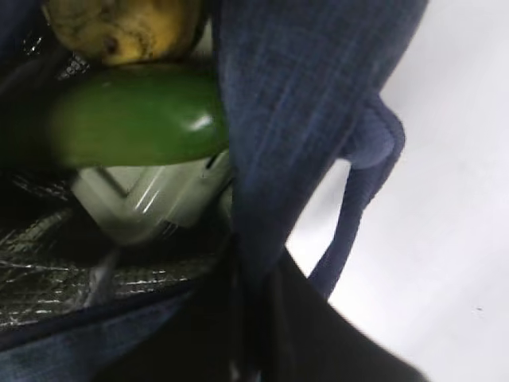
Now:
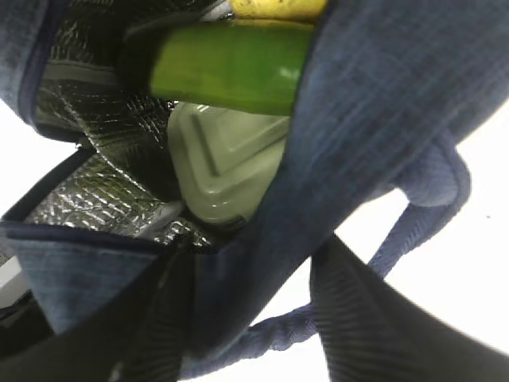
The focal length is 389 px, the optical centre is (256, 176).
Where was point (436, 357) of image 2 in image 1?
on the gripper
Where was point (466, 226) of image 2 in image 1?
[451, 316]
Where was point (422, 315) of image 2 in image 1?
on the gripper
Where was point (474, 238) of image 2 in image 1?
[458, 327]
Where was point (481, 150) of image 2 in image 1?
[462, 245]
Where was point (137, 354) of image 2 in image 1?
on the gripper
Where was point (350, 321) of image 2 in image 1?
on the gripper
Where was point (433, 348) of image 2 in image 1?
on the gripper
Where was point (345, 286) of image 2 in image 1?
on the gripper
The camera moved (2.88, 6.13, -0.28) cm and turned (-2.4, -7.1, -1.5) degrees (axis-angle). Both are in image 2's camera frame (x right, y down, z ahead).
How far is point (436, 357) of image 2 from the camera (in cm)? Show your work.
In image 1: it moves with the camera, so can't triangulate
Depth ≈ 6.1 cm
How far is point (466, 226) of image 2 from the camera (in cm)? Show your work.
In image 1: (451, 316)
Lens distortion: small
With the camera's turn undone = (451, 316) rotated by (2.4, 7.1, 1.5) degrees = (508, 313)
Shift in y = 313 − 226 = 87 px
Pixels from centre = 313 − 176 = 137 px
Depth = (focal length × move down − pixels from centre × move ahead) / shift = (389 × 6.13 − 137 × (-0.28)) / 87 = (2384.57 − (-38.36)) / 87 = 2422.93 / 87 = 27.8 cm
